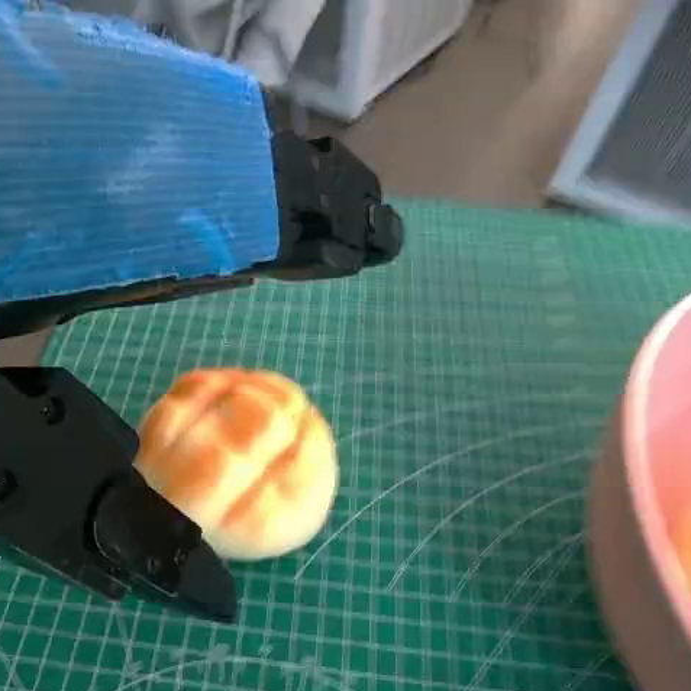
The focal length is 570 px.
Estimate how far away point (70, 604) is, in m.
0.21
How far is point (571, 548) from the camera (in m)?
0.23
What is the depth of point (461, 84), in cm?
167.1
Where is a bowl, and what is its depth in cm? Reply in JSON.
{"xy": [677, 433], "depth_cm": 21.8}
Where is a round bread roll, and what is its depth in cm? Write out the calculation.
Location: (239, 449)
Edge pixels: (174, 385), (318, 530)
Size in pixels = sqrt((318 - 174)**2 + (530 - 385)**2) = 204 px
Actual size ~ 7.8 cm
Depth = focal length * actual size / size in pixels = 570 * 7.8 / 204 = 21.8 cm
